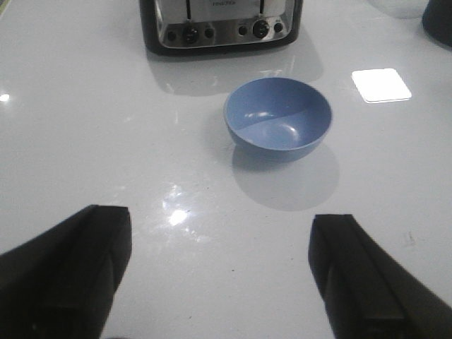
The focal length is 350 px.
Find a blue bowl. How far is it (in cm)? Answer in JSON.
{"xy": [277, 116], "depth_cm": 48.8}
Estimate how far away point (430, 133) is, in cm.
48.2
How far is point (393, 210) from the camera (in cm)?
40.2
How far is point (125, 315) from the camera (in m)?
0.33
